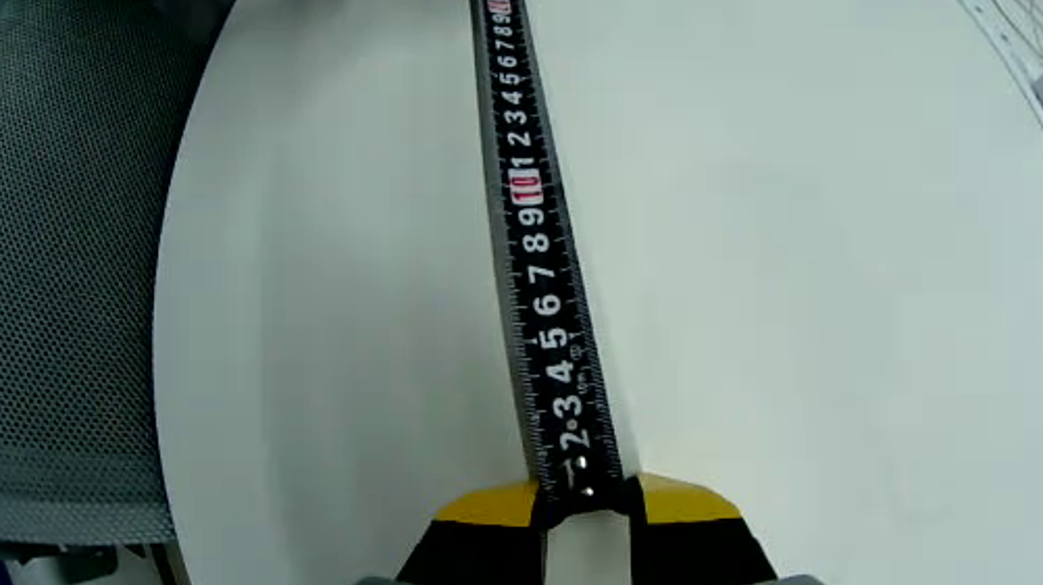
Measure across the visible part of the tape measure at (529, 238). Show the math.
True span ≈ 2.4 cm
Endpoints: (494, 245), (572, 230)
Span in pixels = √((572 - 494)² + (245 - 230)²) = 79 px
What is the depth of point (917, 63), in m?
0.18
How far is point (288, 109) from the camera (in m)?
0.17
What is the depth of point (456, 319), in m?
0.14
